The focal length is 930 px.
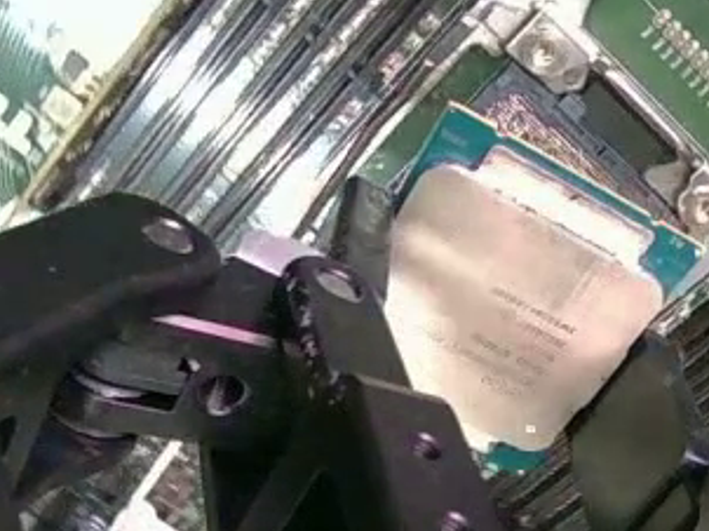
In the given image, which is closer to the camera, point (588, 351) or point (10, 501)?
point (10, 501)

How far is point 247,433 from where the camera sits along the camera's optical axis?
0.11 m

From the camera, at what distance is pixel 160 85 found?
191 mm

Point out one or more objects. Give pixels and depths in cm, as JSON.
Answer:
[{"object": "cpu", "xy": [527, 276], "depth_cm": 14.2}]

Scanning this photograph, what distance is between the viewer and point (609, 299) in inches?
5.61

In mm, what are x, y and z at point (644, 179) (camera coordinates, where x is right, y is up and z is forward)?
(59, 18, 188)

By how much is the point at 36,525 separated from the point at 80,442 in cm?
15.6

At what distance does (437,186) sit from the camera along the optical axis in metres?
0.14

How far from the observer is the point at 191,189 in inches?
7.91

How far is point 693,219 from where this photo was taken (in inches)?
7.45

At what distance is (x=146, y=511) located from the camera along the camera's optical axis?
187mm

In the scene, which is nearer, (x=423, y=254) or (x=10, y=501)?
(x=10, y=501)

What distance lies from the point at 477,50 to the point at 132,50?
0.07 m

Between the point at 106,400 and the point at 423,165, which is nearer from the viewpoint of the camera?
the point at 106,400

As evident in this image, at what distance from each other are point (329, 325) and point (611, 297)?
0.182ft

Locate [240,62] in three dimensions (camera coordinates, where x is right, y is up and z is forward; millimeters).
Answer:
(-22, 39, 188)

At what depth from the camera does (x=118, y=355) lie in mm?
104

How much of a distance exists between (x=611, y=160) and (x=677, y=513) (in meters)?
0.09
